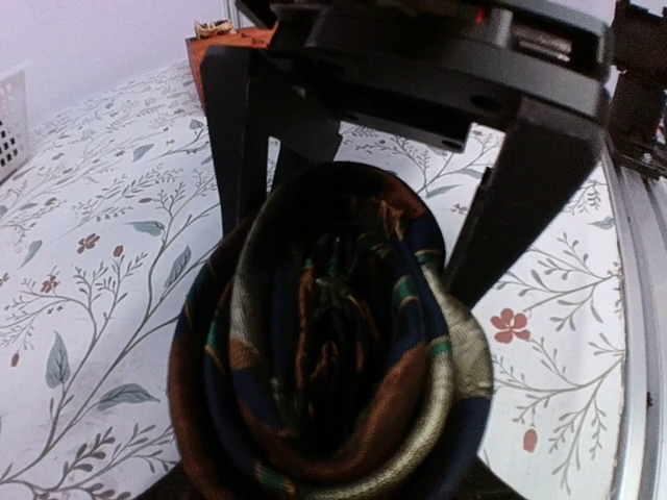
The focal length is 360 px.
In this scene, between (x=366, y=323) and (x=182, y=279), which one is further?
(x=182, y=279)

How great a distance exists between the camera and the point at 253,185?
98 mm

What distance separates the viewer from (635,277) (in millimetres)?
144

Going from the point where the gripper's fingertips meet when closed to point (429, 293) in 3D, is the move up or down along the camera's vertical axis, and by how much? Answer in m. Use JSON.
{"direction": "up", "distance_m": 0.042}

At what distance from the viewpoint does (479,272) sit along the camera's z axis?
7.3 centimetres

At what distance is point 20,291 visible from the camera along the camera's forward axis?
0.493ft

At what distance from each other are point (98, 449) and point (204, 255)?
0.10 m

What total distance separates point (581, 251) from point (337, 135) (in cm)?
14.4

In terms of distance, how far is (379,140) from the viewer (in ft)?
0.85

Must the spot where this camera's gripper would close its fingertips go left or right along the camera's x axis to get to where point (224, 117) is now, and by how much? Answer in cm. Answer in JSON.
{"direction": "left", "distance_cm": 2.9}

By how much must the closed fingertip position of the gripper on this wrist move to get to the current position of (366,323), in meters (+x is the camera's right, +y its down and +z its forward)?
(0.008, -0.033, -0.011)

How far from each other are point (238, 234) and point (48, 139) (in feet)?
1.47

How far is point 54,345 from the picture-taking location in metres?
0.12

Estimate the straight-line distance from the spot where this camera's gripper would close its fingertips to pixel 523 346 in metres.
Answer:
0.08

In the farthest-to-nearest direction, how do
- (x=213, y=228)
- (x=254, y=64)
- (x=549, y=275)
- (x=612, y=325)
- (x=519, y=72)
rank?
(x=213, y=228) > (x=549, y=275) > (x=612, y=325) > (x=254, y=64) > (x=519, y=72)

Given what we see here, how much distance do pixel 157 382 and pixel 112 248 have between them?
0.318 feet

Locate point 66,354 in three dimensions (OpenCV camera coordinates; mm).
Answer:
(-117, 48, 122)

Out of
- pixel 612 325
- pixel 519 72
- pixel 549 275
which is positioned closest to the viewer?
pixel 519 72

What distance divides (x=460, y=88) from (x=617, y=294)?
14.6cm

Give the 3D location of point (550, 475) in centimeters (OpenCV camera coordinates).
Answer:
(7.2, 7.5, 8.3)

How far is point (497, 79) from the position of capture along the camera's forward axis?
6.0 centimetres

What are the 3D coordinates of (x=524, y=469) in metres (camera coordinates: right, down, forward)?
(0.063, 0.072, 0.087)

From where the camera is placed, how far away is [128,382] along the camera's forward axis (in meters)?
0.12

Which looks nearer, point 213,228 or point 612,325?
point 612,325

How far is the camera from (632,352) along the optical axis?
11.2 cm

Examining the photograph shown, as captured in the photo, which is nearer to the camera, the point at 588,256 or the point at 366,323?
the point at 366,323
